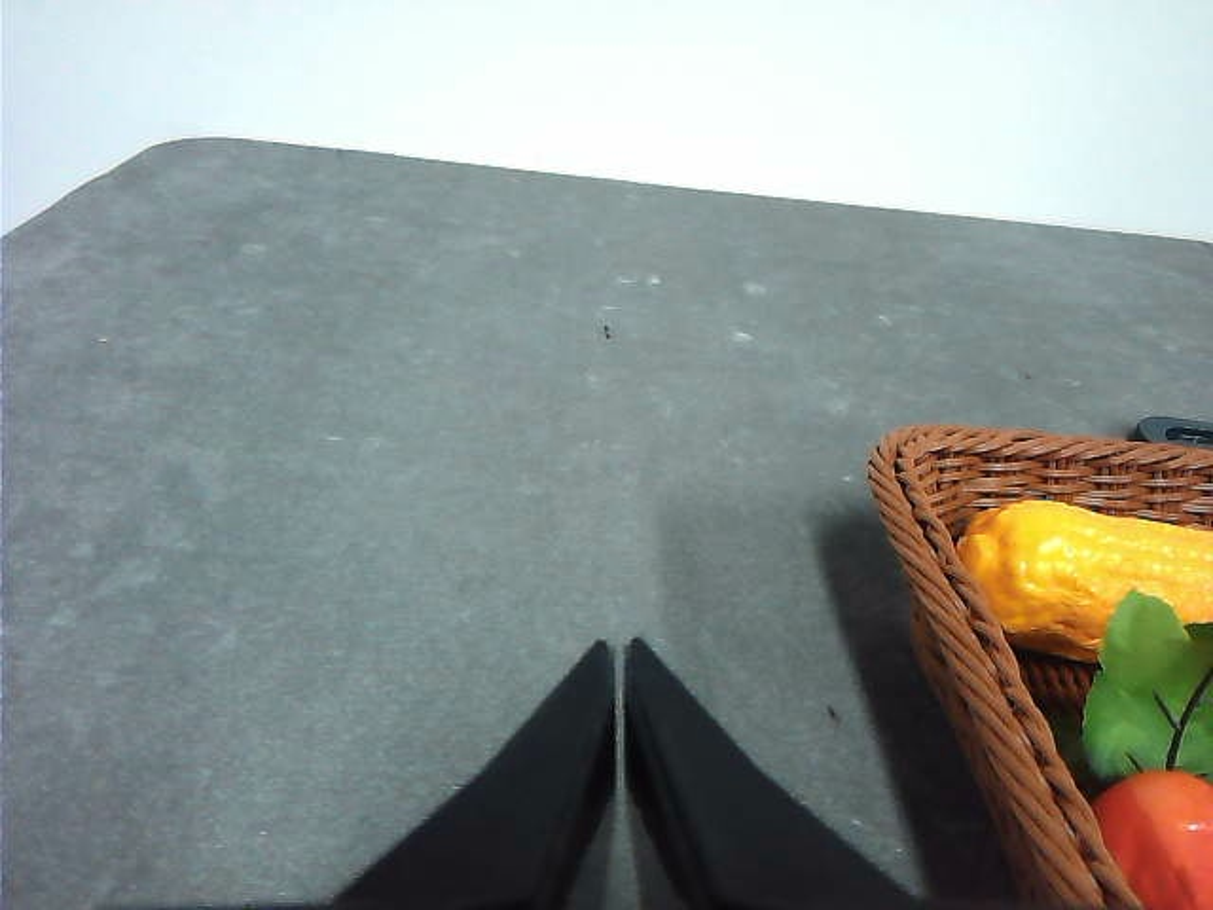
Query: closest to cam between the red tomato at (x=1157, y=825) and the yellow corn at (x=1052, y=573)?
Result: red tomato
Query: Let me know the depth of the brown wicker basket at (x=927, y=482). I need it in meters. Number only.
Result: 0.292
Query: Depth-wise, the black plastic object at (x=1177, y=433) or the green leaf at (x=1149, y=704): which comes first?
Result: green leaf
